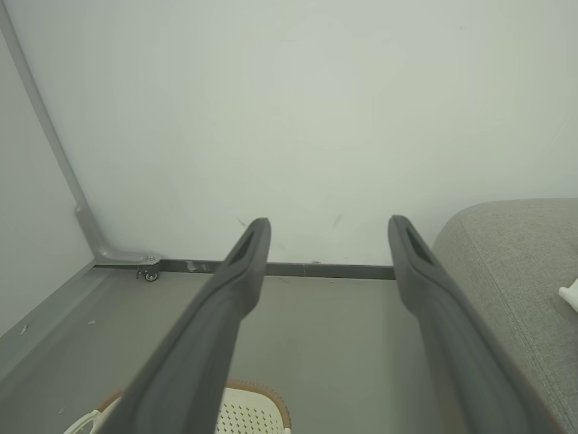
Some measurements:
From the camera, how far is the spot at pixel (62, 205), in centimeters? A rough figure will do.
90 cm from the camera.
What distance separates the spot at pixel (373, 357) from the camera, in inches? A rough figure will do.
Depth: 25 in.
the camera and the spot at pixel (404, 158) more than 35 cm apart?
Yes
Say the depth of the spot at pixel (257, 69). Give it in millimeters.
About 682 mm.
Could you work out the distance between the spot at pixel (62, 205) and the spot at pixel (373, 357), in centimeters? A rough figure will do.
~96 cm
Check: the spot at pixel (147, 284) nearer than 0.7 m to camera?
No
